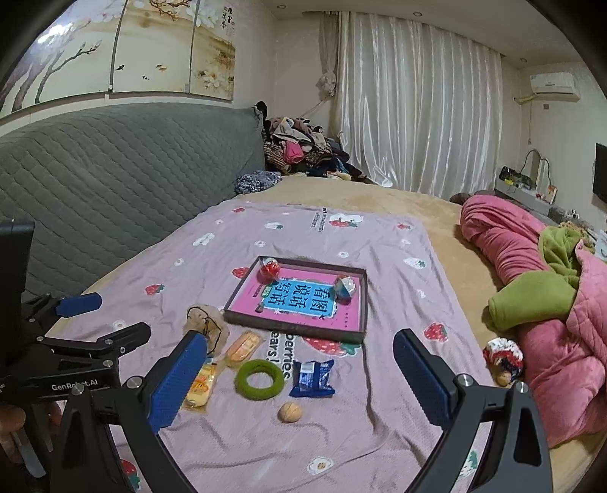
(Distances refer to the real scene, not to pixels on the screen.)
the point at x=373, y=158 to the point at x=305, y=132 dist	33 inches
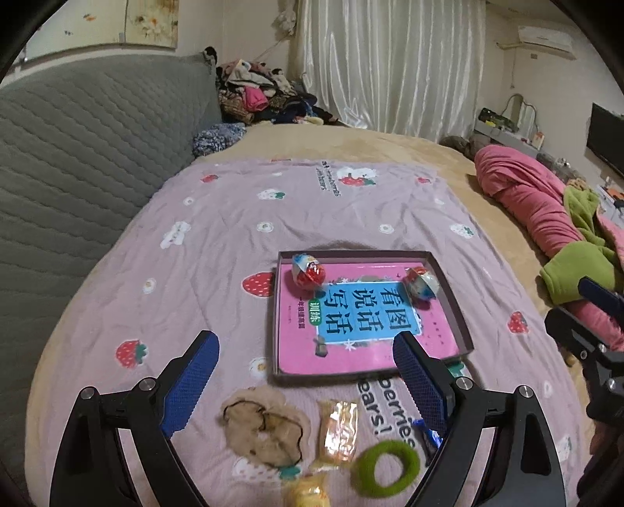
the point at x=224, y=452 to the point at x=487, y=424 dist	11 inches
